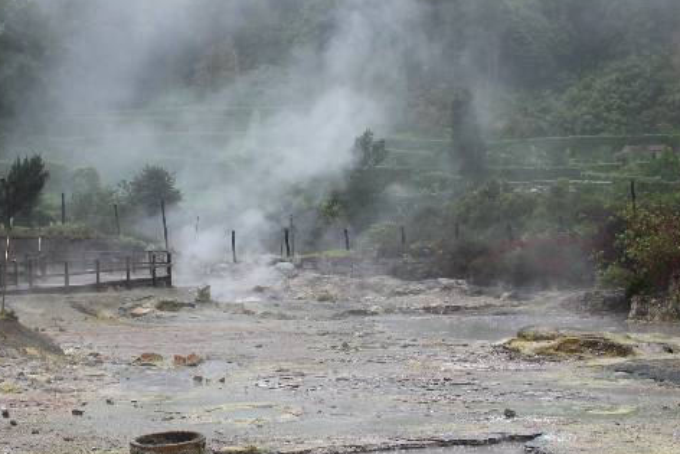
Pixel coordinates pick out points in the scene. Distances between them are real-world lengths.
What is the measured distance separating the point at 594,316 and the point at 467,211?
747 inches

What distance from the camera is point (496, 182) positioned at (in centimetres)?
5175

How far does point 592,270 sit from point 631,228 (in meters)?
5.25

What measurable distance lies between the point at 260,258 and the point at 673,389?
35.0 m

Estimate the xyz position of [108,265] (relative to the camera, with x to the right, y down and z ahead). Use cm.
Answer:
(-909, 152, 3958)

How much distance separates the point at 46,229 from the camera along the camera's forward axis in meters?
43.1

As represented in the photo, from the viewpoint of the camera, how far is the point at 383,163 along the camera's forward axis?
6983 centimetres

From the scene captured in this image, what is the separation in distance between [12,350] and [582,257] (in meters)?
23.4

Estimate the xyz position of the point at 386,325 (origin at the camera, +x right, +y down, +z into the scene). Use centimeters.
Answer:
(122, 258, 2708)

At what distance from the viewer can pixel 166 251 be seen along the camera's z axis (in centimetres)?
4177

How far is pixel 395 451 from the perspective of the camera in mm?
10137

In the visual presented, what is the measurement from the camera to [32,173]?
1791 inches

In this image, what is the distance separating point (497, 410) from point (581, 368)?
180 inches

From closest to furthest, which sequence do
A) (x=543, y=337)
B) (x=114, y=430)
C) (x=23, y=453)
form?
(x=23, y=453), (x=114, y=430), (x=543, y=337)

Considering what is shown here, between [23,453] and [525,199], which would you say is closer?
[23,453]

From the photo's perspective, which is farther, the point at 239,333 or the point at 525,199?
the point at 525,199

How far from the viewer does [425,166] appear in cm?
7480

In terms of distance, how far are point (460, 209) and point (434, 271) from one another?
7.24 m

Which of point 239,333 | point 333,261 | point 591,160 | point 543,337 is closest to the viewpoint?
point 543,337

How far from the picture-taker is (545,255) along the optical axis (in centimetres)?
3745

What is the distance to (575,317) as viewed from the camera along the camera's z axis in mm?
28794

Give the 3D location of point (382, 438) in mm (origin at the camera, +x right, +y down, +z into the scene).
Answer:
(440, 2214, 10708)

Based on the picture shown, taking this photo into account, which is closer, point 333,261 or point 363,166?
point 333,261
